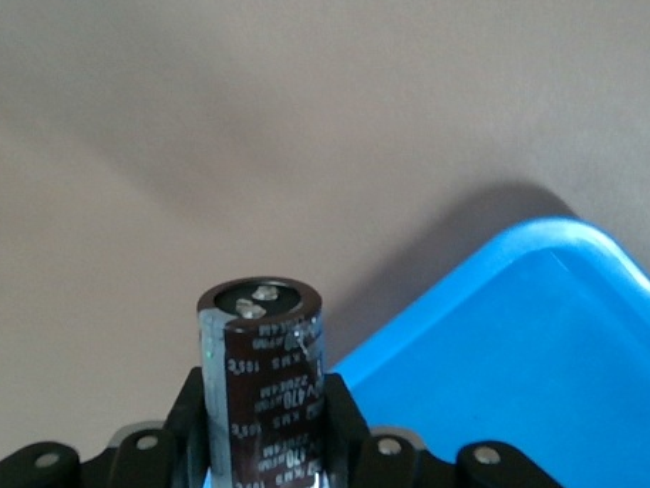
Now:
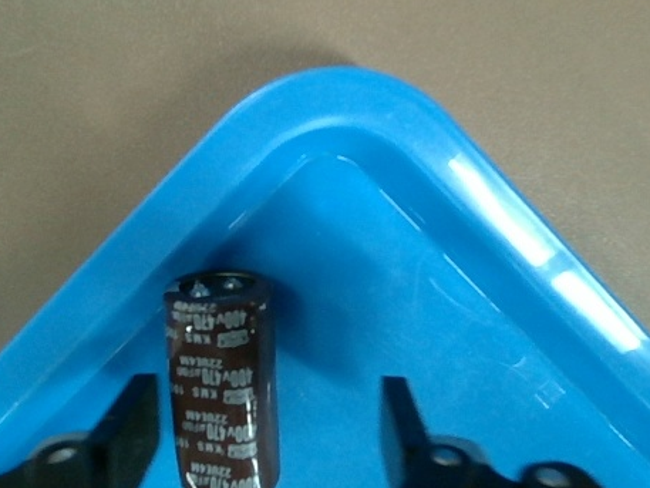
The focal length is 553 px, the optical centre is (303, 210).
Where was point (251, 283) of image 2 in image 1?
moved
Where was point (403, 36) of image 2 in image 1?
[584, 176]
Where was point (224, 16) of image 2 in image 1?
[477, 165]
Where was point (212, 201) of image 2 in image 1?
[483, 282]
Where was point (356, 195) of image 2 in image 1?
[547, 266]
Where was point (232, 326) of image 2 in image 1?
moved
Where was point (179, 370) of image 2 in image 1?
moved
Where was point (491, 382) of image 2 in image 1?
[620, 373]
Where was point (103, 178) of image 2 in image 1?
[396, 251]
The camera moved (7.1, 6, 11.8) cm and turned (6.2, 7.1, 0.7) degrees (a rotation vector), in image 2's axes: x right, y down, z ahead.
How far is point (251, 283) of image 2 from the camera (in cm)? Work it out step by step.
In image 1: it moved, so can't triangulate
Depth ~ 14.9 cm
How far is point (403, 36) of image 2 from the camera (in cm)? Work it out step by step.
In image 1: (584, 176)
Lens distortion: small
With the camera's turn undone = (584, 176) rotated by (-6.2, -7.1, -0.7) degrees = (502, 233)
Shift in y = 233 - 36 = 197 px
Pixels from centre = 233 - 210 = 23 px
Depth = (focal length * move down - pixels from centre * move ahead) / shift = (553 * 6 - 23 * 11.8) / 197 = (3318 - 271.4) / 197 = 3046.6 / 197 = 15.5 cm
